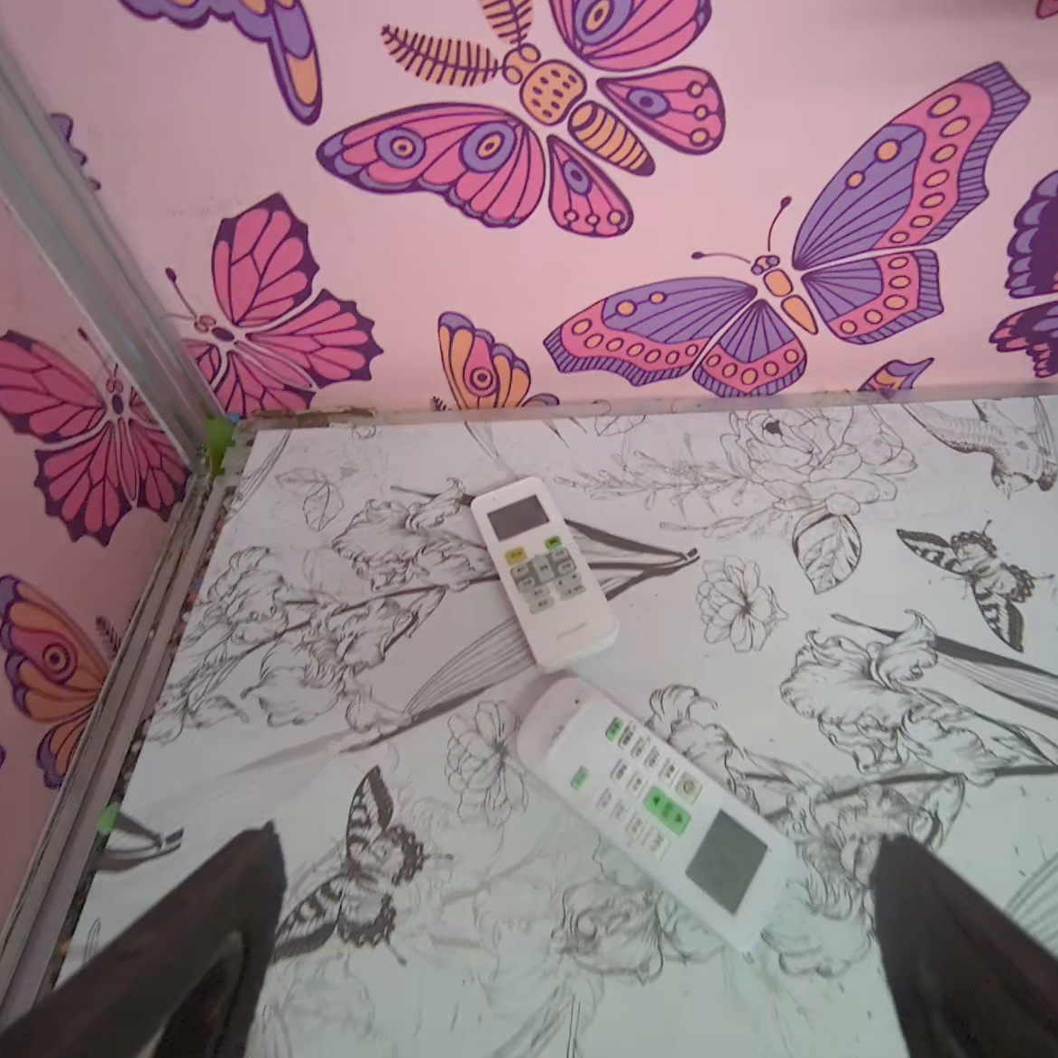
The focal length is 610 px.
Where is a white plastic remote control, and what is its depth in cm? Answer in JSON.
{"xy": [664, 812], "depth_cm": 30.6}
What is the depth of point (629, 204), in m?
0.409
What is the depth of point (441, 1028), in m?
0.272
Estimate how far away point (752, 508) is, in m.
0.437
